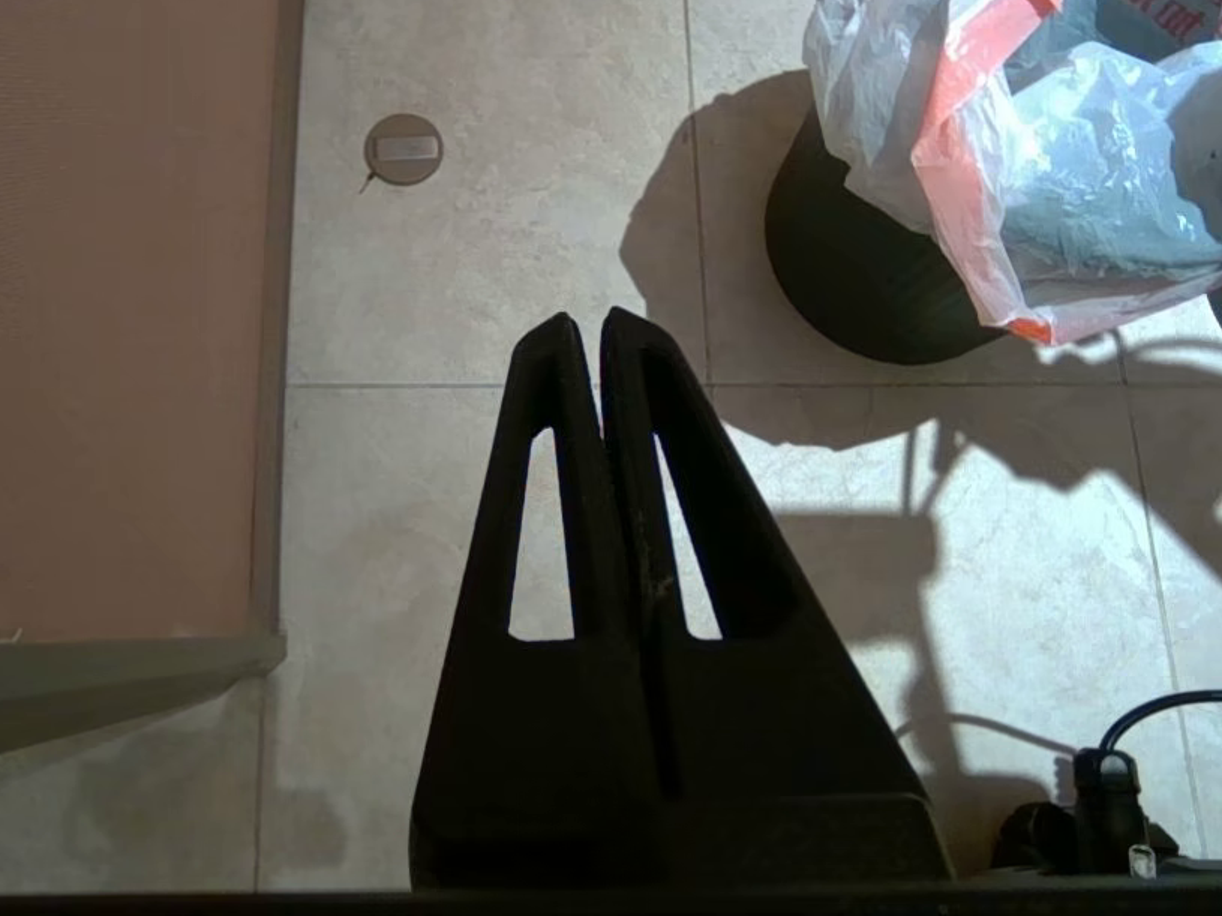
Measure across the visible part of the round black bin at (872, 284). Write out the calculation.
Physical span ≈ 17.5 cm
Edges: (776, 178), (942, 360)
Span in the image = √((942 − 776)² + (360 − 178)²) = 246 px
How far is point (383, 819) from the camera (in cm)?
62.0
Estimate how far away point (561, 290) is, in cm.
73.6
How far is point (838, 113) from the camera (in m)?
0.447
